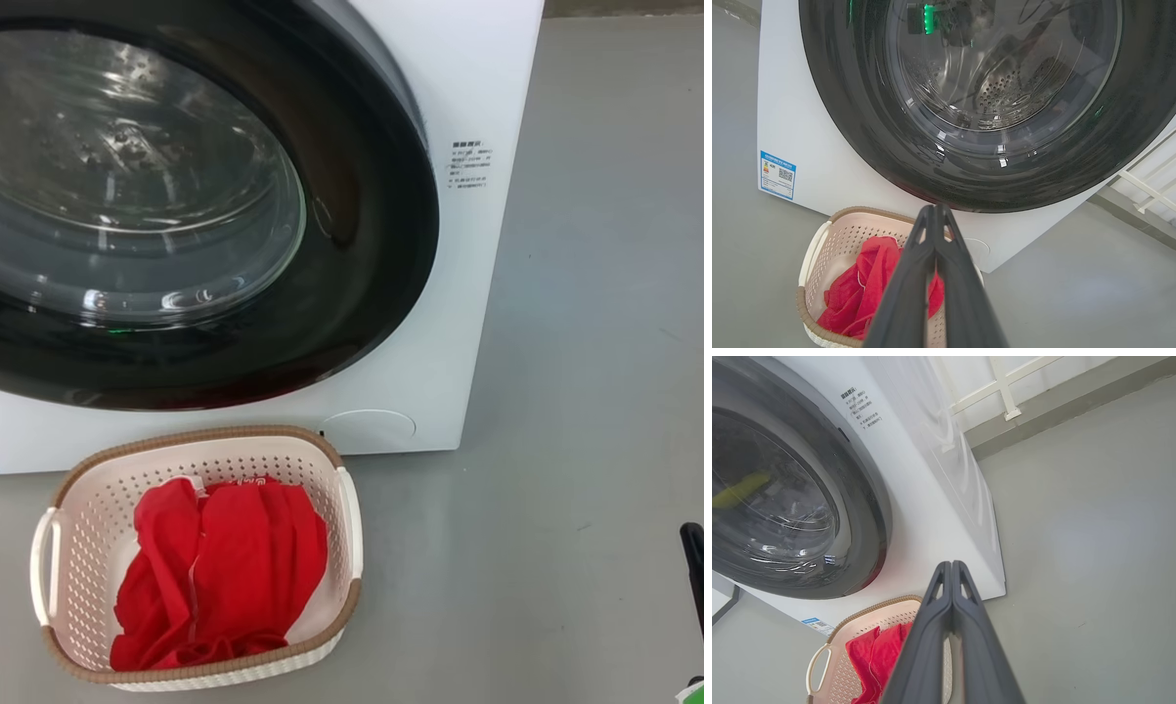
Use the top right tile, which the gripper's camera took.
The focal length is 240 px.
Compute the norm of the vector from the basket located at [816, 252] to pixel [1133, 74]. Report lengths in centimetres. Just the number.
48.3

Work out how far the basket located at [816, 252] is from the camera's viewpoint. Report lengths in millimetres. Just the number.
345

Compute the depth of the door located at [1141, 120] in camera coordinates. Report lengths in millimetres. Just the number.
298

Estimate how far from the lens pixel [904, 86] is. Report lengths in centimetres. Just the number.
34.6

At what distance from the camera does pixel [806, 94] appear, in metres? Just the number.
0.335

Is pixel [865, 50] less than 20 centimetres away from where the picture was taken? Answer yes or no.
No.

